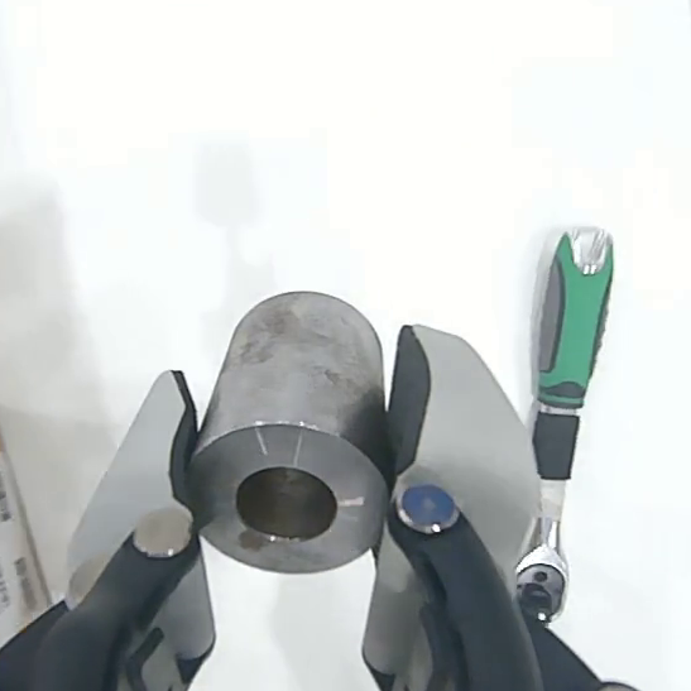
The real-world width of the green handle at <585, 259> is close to 2.8 cm.
